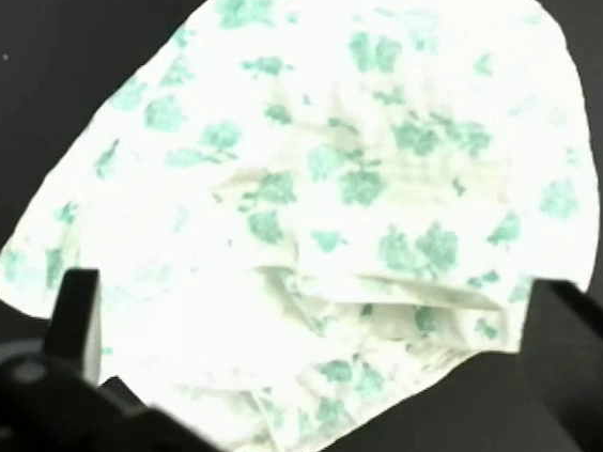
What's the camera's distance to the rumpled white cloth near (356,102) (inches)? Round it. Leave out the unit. 10
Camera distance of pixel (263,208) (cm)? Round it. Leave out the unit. 26
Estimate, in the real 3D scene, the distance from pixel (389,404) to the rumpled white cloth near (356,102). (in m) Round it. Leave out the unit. 0.13
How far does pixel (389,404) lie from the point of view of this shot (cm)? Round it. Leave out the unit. 32
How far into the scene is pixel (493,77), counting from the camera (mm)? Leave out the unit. 246
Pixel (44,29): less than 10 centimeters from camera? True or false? False.
